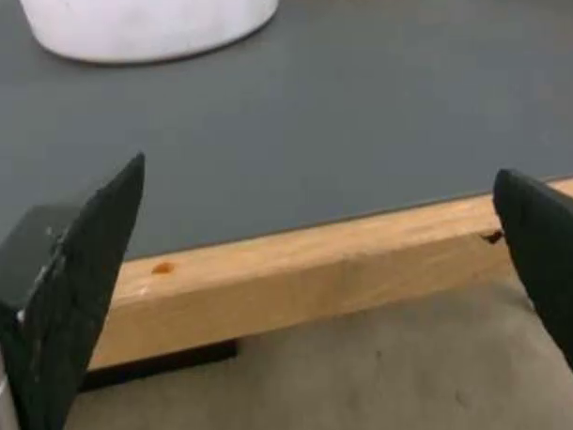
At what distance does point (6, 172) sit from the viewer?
0.678 ft

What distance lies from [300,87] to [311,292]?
113 mm

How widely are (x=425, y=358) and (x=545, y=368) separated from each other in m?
0.272

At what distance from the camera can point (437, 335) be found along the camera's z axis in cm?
114.7

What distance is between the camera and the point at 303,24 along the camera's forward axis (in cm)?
33.5

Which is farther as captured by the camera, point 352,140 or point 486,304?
point 486,304

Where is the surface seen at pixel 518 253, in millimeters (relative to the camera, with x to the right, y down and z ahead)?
(58, 7, 114)

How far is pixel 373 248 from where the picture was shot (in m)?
0.179

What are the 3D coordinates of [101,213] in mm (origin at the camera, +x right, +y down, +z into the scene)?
(-42, 0, 104)

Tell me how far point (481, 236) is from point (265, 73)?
0.150 metres

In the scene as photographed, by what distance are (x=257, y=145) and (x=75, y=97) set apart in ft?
0.384

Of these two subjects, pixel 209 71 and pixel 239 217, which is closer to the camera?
pixel 239 217

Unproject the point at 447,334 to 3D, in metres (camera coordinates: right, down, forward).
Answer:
(0.399, 0.222, 1.147)

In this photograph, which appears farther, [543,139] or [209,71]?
[209,71]

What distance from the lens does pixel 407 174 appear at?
0.673 feet

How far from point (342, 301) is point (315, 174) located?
0.150ft

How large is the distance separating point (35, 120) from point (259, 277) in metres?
0.152

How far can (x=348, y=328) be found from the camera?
1.178m

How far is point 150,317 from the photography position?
17.4 centimetres

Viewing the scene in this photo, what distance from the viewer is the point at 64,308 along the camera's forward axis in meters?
0.090

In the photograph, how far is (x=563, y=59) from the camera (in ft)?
0.938

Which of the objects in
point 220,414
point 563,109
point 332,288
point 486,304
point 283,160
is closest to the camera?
point 332,288

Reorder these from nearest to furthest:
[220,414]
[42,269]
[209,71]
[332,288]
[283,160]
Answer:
[42,269] → [332,288] → [283,160] → [209,71] → [220,414]
